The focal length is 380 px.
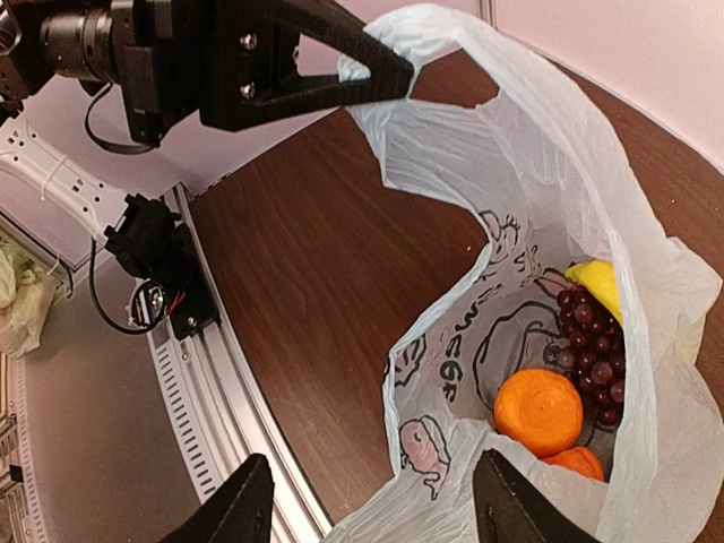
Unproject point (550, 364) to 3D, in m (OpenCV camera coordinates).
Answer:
(0.183, 0.096, 0.348)

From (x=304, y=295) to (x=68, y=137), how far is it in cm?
47.7

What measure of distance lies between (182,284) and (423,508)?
16.49 inches

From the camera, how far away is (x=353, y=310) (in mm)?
431

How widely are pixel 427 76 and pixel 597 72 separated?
320 mm

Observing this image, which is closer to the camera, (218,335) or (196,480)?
(196,480)

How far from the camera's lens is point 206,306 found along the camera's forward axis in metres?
0.471

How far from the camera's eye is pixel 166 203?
617 mm

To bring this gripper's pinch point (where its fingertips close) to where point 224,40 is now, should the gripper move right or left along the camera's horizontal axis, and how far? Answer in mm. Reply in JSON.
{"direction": "left", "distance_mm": 54}

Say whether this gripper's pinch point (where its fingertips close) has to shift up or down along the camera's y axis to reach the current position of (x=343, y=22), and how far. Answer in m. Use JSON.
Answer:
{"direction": "up", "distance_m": 0.144}

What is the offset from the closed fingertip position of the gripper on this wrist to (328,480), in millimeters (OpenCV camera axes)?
(-40, 155, 248)

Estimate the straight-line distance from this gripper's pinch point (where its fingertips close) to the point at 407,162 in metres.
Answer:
0.138

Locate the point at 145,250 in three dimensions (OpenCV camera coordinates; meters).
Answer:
(-0.258, -0.022, 0.395)

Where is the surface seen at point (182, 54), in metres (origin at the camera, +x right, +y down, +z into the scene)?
(-0.068, -0.079, 0.115)

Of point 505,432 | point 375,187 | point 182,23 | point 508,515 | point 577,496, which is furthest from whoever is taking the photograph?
point 375,187

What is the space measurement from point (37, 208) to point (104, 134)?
7.47 inches

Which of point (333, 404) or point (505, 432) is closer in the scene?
point (505, 432)

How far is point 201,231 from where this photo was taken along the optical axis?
1.831 ft

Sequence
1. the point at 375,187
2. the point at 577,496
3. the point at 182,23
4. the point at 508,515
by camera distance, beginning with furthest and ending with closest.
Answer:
the point at 375,187, the point at 577,496, the point at 182,23, the point at 508,515

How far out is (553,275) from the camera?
1.272ft

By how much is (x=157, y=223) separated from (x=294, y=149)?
0.274m

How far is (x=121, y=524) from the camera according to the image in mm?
341

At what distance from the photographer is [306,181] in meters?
0.555

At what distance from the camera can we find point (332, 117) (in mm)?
627

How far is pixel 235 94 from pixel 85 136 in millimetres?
552

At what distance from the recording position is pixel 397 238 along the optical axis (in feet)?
1.534

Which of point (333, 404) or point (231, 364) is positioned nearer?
point (333, 404)
